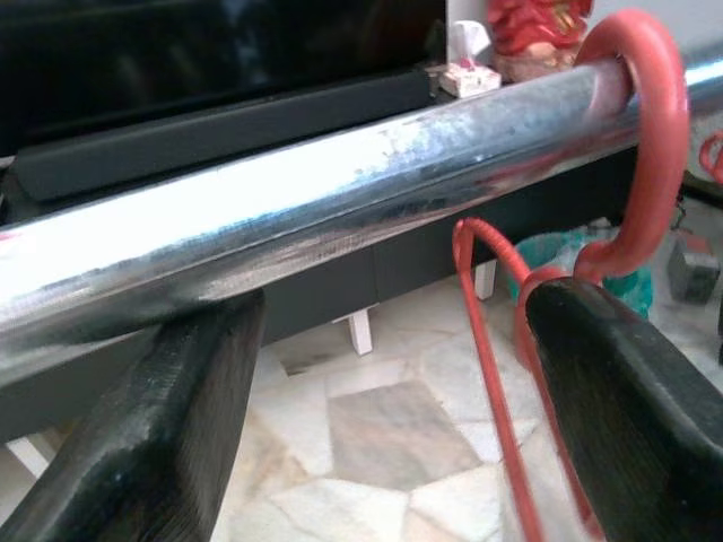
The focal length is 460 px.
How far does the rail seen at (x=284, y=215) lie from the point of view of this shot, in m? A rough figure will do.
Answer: Approx. 0.07 meters
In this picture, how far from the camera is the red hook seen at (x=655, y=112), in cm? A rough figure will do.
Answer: Approx. 8 centimeters
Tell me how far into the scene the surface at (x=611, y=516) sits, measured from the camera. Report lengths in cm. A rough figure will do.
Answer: Approx. 7 centimeters
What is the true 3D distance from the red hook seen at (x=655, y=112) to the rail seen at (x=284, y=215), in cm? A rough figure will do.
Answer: Approx. 7 centimeters
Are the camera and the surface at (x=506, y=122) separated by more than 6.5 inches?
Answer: No
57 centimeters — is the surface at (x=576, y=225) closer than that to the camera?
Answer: No
